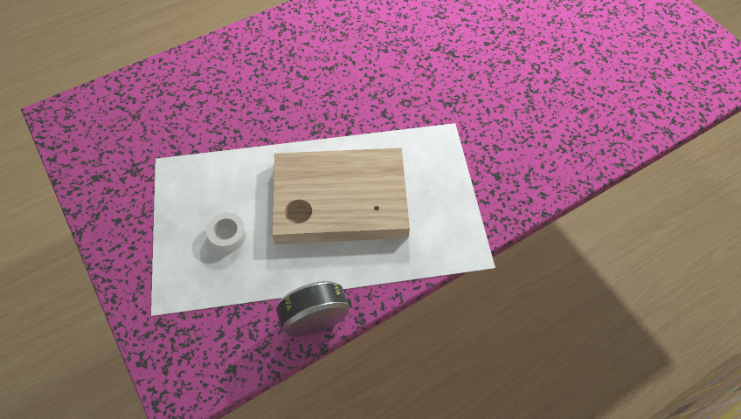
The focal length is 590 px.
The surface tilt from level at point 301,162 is 0°.
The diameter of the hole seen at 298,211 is 37mm.
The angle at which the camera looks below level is 61°.
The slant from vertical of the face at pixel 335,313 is 0°.
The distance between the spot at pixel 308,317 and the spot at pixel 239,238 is 169mm.
